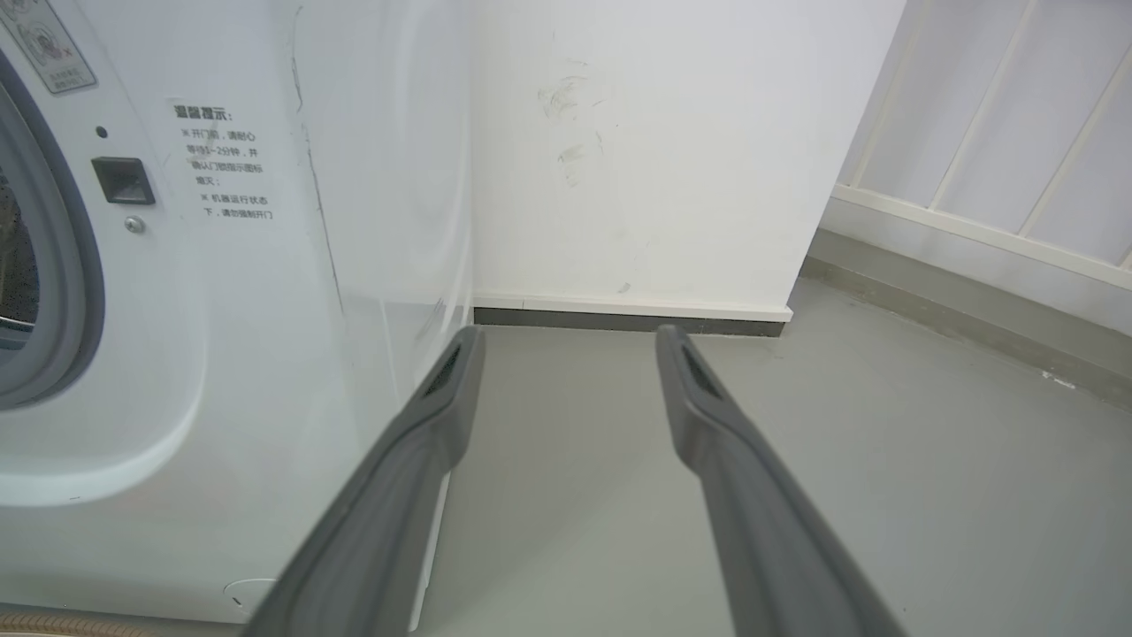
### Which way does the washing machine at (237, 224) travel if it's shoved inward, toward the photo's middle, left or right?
Right

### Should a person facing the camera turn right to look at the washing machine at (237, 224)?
Yes

